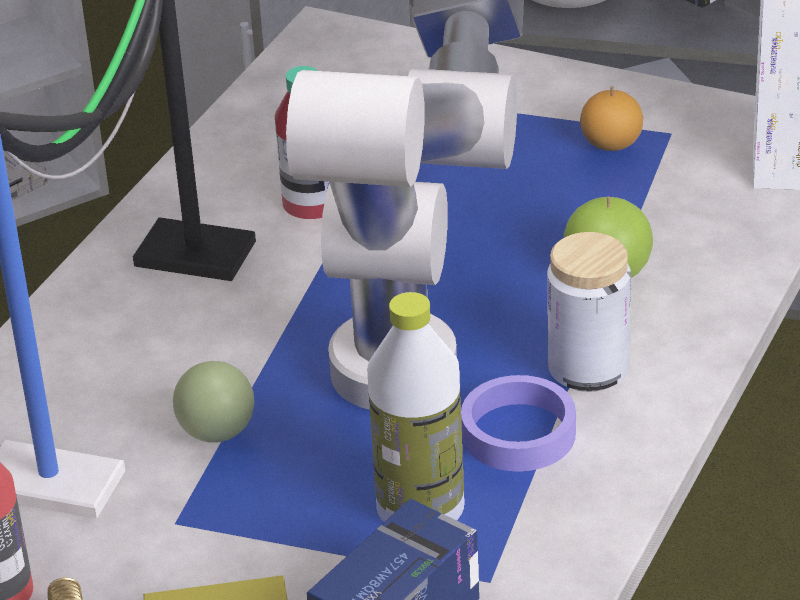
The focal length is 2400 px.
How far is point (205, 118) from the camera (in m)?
2.363
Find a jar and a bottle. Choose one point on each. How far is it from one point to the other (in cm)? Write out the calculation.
Jar: at (589, 311), depth ≈ 194.0 cm
Bottle: at (415, 414), depth ≈ 179.6 cm
Difference across the image ≈ 16.1 cm
Depth difference = 194.0 - 179.6 = 14.4 cm
Straight-line distance = √(difference across the image² + depth difference²) = √(16.1² + 14.4²) = 21.6 cm
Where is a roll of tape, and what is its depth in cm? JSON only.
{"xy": [523, 450], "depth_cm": 191.0}
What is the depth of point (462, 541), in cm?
175.6
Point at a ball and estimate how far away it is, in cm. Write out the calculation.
Pixel: (213, 401)
Edge pixels: (185, 430), (241, 373)
Span in pixels = √((241 - 185)² + (430 - 373)²) = 80 px
True span ≈ 6.5 cm
Depth = focal length × true span / span in pixels = 2400 × 6.5 / 80 = 195.0 cm
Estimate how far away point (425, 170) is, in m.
2.272
